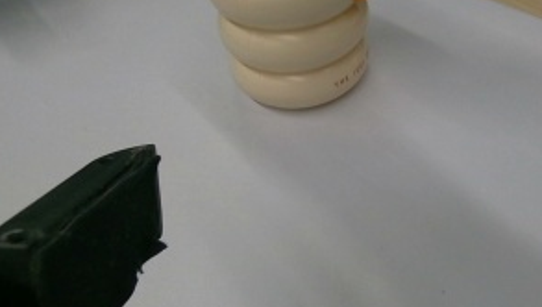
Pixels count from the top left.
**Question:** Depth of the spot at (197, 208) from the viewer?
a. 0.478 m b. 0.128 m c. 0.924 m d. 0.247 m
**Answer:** d.

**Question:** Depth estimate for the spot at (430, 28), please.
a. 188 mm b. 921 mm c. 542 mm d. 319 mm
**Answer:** d.

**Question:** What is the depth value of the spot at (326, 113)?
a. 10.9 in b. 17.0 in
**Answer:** a.

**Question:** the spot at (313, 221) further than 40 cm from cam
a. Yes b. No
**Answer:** b.

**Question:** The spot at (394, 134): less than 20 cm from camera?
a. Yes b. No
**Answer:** b.

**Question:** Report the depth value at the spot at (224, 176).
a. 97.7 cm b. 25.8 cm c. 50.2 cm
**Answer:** b.

